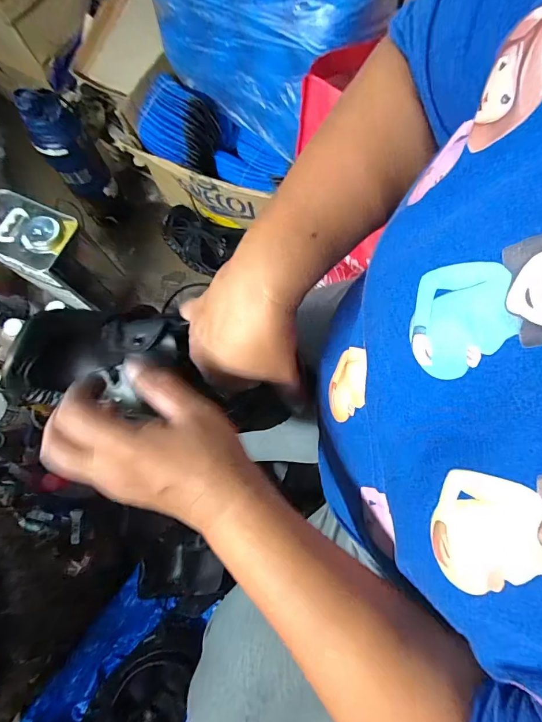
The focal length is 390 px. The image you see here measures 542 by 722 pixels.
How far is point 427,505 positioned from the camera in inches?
7.06

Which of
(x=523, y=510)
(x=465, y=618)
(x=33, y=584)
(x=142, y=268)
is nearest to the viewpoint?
(x=523, y=510)

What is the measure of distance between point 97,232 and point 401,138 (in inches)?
33.55

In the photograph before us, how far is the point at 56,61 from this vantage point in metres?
0.81

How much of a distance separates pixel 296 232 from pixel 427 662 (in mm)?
258

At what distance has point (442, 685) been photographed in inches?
7.54

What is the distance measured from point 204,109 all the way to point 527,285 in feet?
2.35

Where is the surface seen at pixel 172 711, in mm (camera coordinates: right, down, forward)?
(-160, 586, 656)

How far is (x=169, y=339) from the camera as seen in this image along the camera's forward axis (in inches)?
14.06

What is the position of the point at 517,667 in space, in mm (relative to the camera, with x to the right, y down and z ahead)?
(103, 128, 149)

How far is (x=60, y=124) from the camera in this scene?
0.72 meters

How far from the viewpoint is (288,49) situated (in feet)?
1.78

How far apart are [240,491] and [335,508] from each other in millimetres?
170

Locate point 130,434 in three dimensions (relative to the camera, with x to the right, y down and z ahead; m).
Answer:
(-0.078, 0.043, 0.232)

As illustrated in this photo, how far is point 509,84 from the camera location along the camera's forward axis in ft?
0.48

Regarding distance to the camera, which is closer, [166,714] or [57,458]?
[57,458]

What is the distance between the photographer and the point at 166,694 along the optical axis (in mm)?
676

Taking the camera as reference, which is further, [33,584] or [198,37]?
[198,37]

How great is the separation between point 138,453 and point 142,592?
21.24 inches

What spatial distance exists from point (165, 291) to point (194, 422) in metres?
0.70

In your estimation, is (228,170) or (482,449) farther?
(228,170)

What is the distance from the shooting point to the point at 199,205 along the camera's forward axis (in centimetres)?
84.6

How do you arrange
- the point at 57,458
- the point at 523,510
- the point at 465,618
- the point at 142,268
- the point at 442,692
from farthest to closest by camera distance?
the point at 142,268, the point at 57,458, the point at 442,692, the point at 465,618, the point at 523,510
